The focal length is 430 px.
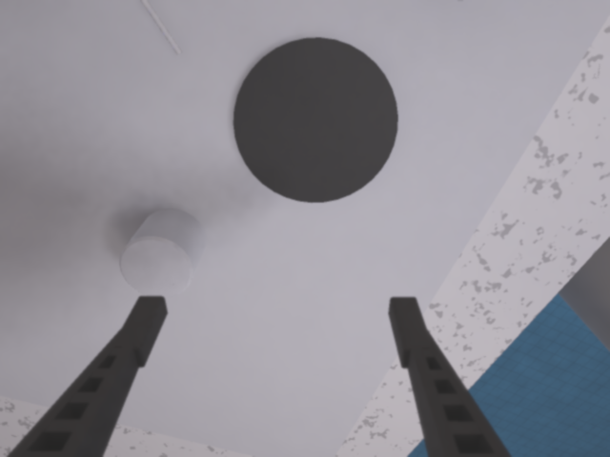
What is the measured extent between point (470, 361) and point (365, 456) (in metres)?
0.133

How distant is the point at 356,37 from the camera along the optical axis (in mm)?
221

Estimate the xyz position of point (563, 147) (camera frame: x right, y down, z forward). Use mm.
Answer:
(151, -47, 249)

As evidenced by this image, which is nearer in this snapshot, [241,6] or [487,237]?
[241,6]

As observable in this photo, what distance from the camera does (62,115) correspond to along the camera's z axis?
0.240 metres

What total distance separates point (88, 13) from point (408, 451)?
0.396 m

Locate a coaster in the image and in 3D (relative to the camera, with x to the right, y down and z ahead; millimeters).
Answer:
(315, 120), at (6, -60, 237)

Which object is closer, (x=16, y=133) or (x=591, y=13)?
(x=591, y=13)

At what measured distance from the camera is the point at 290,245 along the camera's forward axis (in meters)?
0.278

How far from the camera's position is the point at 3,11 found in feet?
0.710

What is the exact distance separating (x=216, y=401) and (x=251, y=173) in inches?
7.74

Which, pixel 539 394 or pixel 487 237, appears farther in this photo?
pixel 539 394

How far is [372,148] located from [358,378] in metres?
0.184

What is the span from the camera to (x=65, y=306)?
30.0 cm

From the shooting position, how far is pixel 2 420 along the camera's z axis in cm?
35.6

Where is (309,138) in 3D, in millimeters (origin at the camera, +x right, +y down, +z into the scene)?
(2, -51, 241)

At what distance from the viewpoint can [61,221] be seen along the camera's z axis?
270 mm

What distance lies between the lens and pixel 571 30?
0.220 metres
